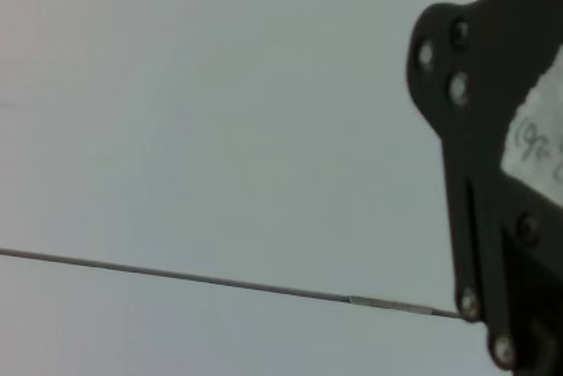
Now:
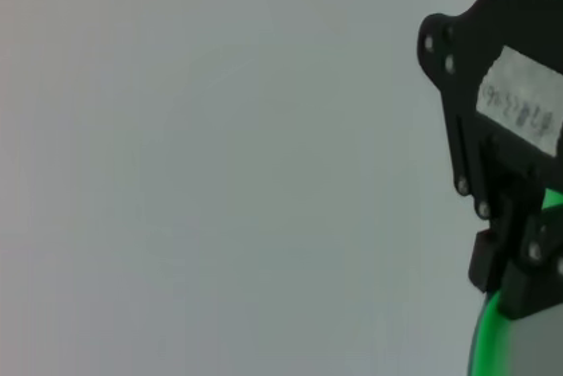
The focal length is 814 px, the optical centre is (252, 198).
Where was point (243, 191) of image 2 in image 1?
[322, 63]
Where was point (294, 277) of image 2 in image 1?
[373, 152]
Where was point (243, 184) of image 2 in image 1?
[322, 56]
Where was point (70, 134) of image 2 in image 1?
[144, 1]
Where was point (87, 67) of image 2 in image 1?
out of view
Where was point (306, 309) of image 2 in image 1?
[384, 185]
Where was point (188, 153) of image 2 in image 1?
[265, 23]
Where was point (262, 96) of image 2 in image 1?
out of view
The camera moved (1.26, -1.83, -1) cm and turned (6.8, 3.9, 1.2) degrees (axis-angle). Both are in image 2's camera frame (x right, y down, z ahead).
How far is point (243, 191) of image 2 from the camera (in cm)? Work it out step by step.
Match in image 1: (322, 63)
Lens distortion: small
Without the rotation = (322, 63) rotated by (-6.8, -3.9, -1.2) degrees = (264, 160)
Parallax in y = 160 - 191 = -31 px
Pixels from centre = 160 - 198 = -38 px
Depth = (focal length × move down - pixels from centre × move ahead) / parallax = (814 × (-1.83) - (-38) × (-1)) / (-31) = (-1489.62 - 38) / (-31) = -1527.62 / (-31) = 49.3 cm
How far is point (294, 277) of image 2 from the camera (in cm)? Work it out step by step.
Match in image 1: (373, 152)
Lens distortion: small
Without the rotation = (373, 152) rotated by (-6.8, -3.9, -1.2) degrees = (317, 247)
Parallax in y = 247 - 277 = -30 px
Pixels from centre = 247 - 198 = 49 px
Depth = (focal length × move down - pixels from centre × move ahead) / parallax = (814 × (-1.83) - 49 × (-1)) / (-30) = (-1489.62 - (-49)) / (-30) = -1440.62 / (-30) = 48.0 cm
